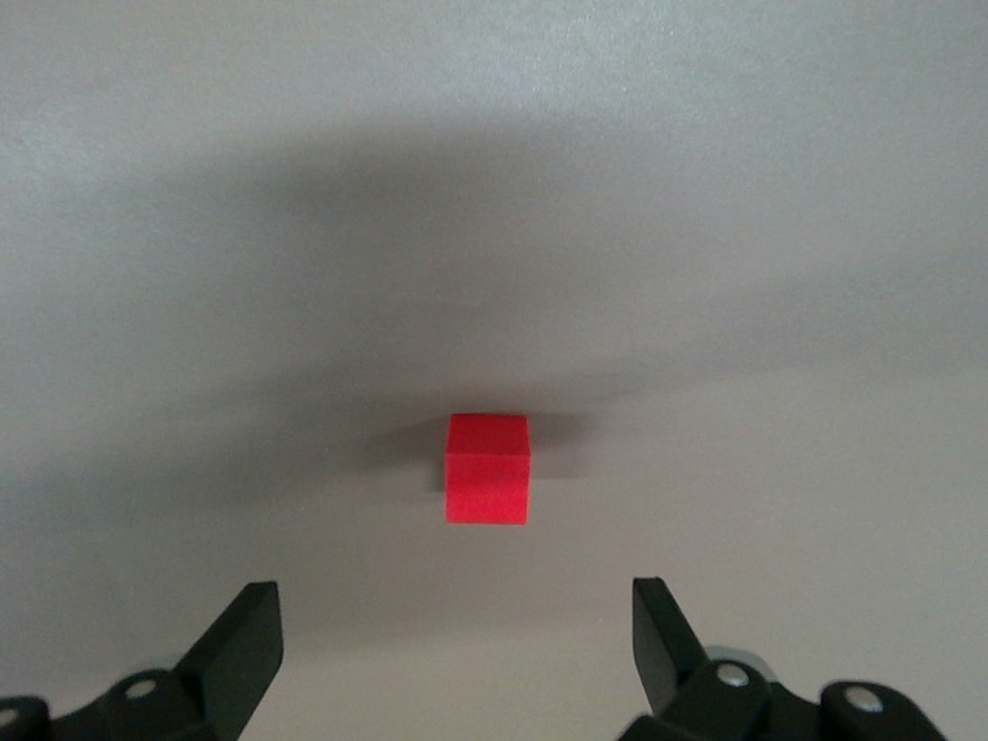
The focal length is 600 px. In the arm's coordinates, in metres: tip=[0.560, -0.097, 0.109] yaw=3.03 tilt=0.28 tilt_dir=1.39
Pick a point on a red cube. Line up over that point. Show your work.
Red cube: pixel (487, 468)
Where the gripper would land: (474, 415)
Offset right in the image ≈ 0.006 m
Offset up in the image ≈ -0.011 m
Image right, in the arm's axes = (cos(yaw), sin(yaw)) = (cos(3.03), sin(3.03)) = (-0.994, 0.111)
Image up, in the arm's axes = (-sin(yaw), cos(yaw)) = (-0.111, -0.994)
Move = offset right × image right + offset up × image up = 0.006 × (-0.994, 0.111) + (-0.011) × (-0.111, -0.994) = (-0.005, 0.012) m
New position = tip + move = (0.560, -0.097) + (-0.005, 0.012) = (0.555, -0.085) m
Distance to move = √((-0.005)² + 0.012²) = 0.013 m
Lined up before moving (within 0.02 m)? 0.013 < 0.02, so yes
